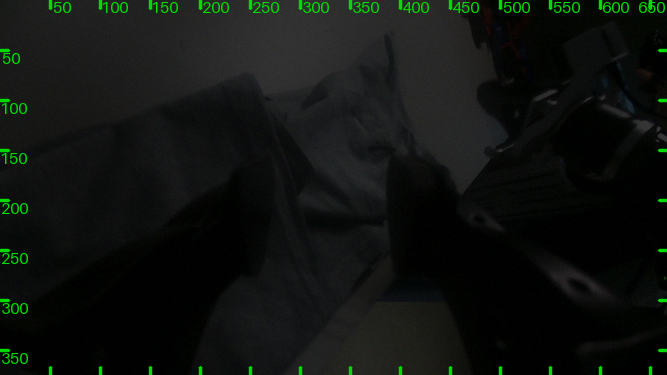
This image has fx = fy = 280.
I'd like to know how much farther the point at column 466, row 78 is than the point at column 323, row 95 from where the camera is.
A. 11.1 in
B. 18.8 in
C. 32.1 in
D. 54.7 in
A
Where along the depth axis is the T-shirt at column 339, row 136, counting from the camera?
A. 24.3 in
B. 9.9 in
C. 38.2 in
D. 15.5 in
B
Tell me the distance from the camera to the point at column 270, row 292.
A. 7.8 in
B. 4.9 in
A
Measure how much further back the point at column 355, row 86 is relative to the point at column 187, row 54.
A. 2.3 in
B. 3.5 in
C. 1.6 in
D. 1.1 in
A
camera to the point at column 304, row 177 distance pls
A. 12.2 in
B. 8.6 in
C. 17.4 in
B
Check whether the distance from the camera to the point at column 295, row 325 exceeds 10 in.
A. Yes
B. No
B
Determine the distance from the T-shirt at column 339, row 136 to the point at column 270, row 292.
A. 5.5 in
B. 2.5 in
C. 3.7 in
A
